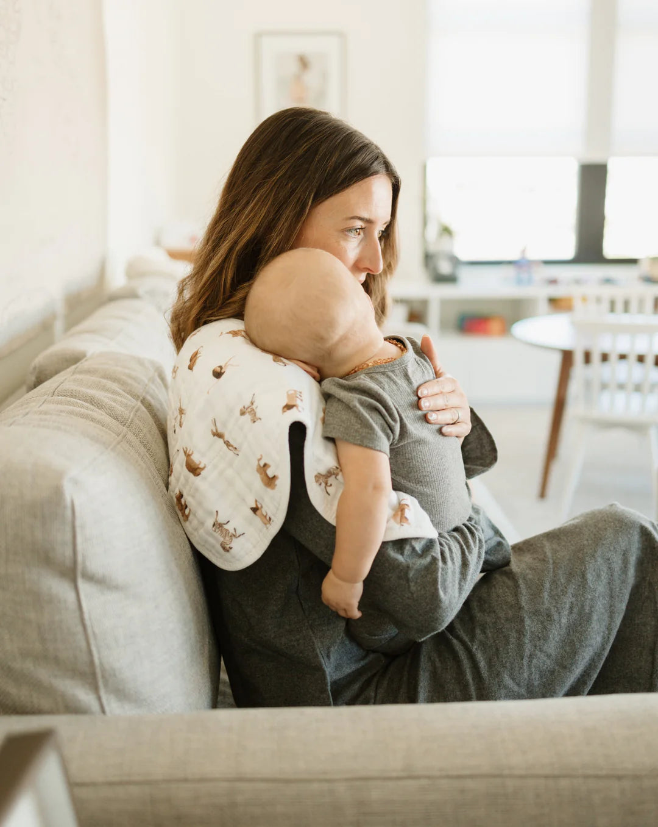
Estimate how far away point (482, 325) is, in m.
4.84
